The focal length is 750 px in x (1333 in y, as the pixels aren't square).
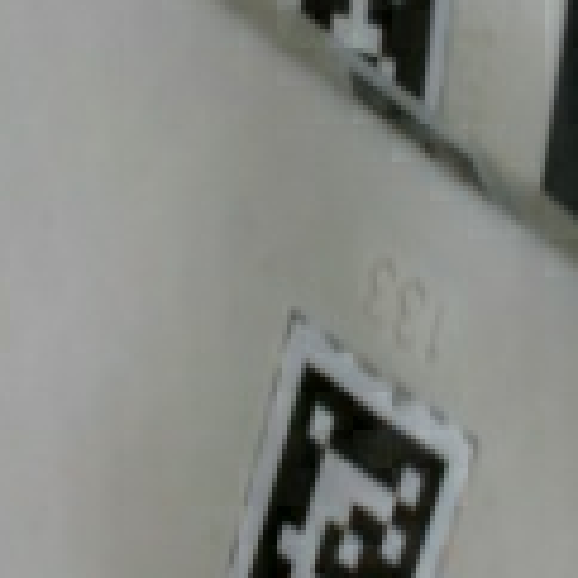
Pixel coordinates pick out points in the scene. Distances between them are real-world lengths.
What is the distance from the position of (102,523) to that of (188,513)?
0.034 feet

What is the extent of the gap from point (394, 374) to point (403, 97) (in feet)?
0.098

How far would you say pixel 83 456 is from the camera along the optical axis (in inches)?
3.60

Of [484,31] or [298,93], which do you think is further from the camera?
[484,31]

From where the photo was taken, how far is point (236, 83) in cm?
8.4

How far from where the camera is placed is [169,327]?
0.089m

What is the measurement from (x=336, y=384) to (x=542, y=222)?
3.0 cm

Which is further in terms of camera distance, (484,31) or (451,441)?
(484,31)

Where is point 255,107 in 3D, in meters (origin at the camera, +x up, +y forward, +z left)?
(0.011, 0.084, 0.004)

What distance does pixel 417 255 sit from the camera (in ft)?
0.286

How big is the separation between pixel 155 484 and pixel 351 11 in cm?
5.0

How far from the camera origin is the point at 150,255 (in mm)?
87

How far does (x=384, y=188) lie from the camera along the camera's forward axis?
8.6 cm

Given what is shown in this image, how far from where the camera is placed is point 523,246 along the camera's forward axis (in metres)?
0.088

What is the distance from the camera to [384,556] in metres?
0.094

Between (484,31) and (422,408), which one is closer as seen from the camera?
(422,408)

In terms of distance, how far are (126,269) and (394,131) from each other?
0.032 meters

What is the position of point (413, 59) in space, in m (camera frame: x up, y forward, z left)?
(0.020, 0.115, -0.019)

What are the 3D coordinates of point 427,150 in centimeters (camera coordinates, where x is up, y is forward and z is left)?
(0.9, 8.9, -1.6)

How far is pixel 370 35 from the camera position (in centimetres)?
11.5
